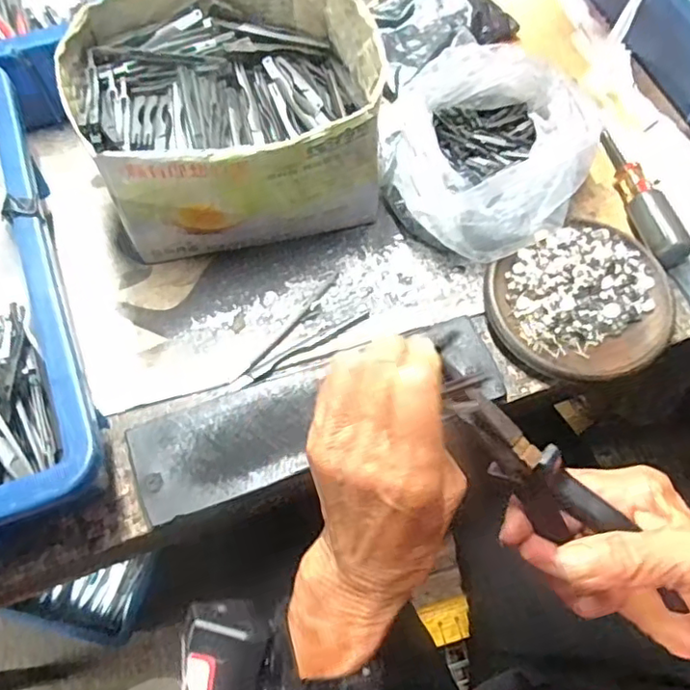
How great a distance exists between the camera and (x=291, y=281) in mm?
399

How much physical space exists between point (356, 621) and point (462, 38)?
394 mm

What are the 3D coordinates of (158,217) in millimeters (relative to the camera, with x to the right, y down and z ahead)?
(-113, -77, 365)

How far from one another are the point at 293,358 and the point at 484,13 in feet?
1.05

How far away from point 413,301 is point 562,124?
0.16 metres

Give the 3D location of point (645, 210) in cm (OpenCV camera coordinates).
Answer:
(19.7, -8.8, 40.2)

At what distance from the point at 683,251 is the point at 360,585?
0.976 ft

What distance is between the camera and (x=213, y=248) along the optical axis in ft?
1.29

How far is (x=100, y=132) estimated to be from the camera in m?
0.33

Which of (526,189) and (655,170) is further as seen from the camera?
(655,170)

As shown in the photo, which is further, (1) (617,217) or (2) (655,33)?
(2) (655,33)

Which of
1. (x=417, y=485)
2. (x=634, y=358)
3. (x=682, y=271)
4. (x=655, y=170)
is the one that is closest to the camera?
(x=417, y=485)

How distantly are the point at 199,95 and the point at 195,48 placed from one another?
37 mm

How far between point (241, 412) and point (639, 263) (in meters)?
0.27

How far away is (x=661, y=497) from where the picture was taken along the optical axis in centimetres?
27.4

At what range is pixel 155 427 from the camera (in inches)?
13.35

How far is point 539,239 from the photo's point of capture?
40.2 centimetres

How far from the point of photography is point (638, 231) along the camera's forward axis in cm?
40.8

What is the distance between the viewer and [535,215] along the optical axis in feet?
1.26

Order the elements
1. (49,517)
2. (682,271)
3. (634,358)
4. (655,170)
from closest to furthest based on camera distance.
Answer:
(49,517), (634,358), (682,271), (655,170)

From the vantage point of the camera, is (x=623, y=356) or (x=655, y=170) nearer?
(x=623, y=356)

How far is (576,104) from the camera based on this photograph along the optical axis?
0.41 m

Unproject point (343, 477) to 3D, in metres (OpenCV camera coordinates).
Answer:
(-0.001, 0.053, 0.239)
